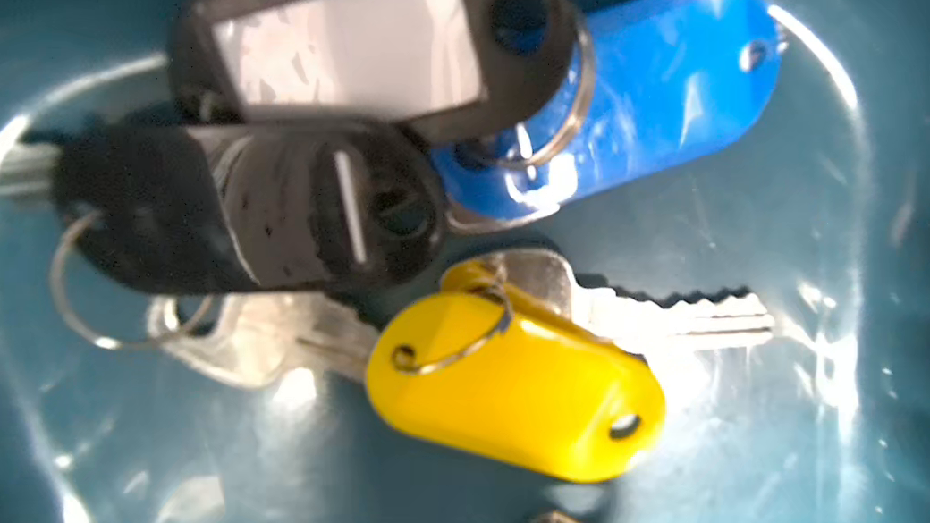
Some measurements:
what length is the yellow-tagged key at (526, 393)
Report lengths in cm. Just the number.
4.6
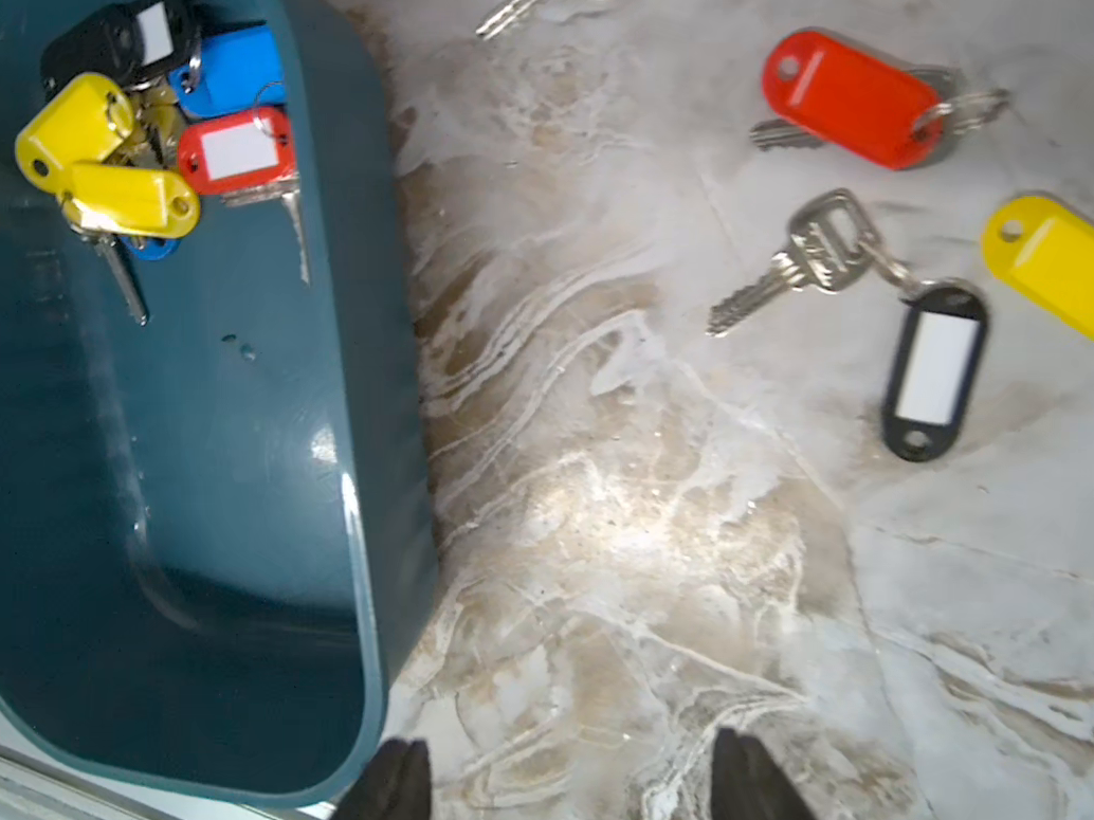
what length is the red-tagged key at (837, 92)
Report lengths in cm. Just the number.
5.1
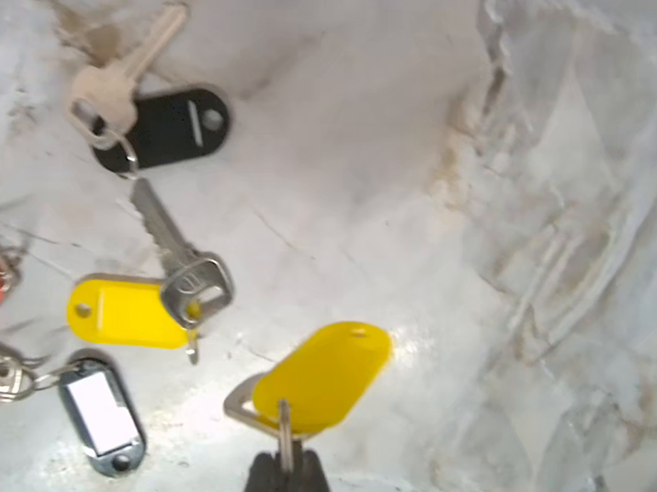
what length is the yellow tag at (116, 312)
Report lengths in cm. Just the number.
3.8
